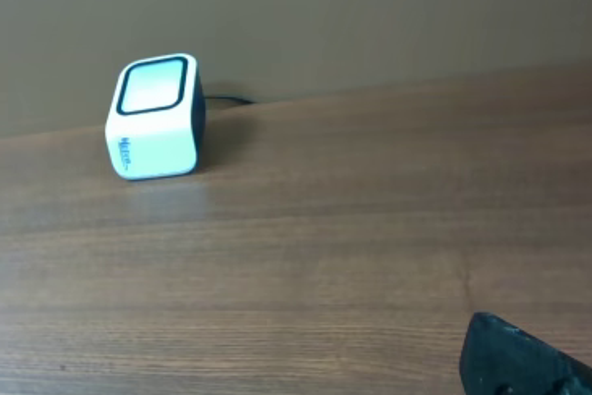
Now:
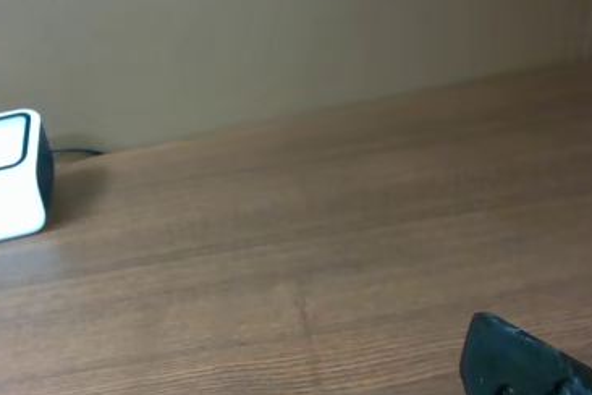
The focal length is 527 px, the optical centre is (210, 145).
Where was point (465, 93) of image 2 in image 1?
out of view
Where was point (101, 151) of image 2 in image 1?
[252, 100]
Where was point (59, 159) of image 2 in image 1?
[210, 105]
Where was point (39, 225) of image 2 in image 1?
[190, 167]
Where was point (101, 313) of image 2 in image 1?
[248, 257]
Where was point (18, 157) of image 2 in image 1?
[174, 100]
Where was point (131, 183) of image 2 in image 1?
[281, 135]
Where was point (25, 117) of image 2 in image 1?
[182, 61]
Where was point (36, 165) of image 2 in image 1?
[191, 109]
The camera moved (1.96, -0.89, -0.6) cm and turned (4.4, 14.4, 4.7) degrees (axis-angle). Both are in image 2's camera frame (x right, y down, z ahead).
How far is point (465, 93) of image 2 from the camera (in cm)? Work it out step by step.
Same point in image 1: out of view, so can't triangulate
Estimated depth ≈ 61.3 cm
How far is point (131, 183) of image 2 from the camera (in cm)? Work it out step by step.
Same point in image 1: (281, 135)
Lens distortion: small
Corrected for the turn = (281, 135) rotated by (-4.4, -14.4, -4.7) degrees = (149, 175)
Disparity in x = 149 - 131 = 18 px
Pixels from centre = 149 - 210 = -61 px
Depth = (focal length * move right - pixels from centre * move ahead) / disparity = (527 * 1.96 - (-61) * (-0.6)) / 18 = (1032.92 - 36.6) / 18 = 996.32 / 18 = 55.4 cm
